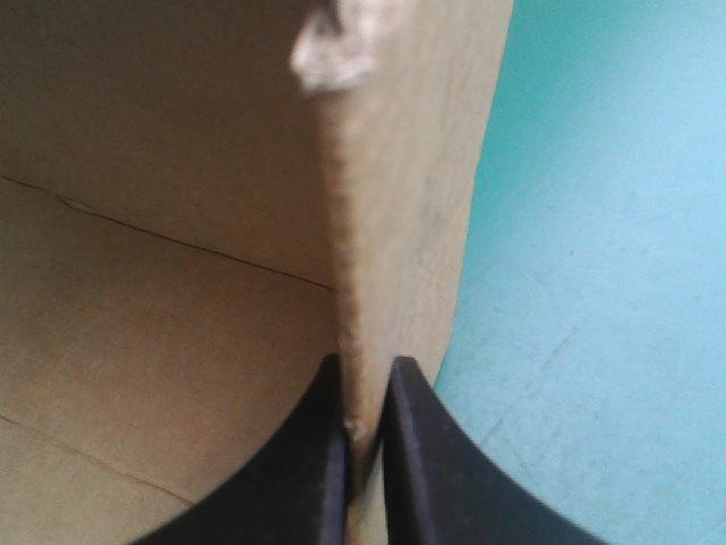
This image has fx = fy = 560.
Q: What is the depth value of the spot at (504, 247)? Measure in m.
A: 0.28 m
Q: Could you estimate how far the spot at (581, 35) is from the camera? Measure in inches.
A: 14 in
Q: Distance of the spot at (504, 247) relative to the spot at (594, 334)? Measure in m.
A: 0.06 m
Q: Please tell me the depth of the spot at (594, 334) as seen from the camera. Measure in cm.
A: 26 cm
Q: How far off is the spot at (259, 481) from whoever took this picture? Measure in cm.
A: 7 cm
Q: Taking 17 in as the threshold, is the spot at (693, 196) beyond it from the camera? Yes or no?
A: No
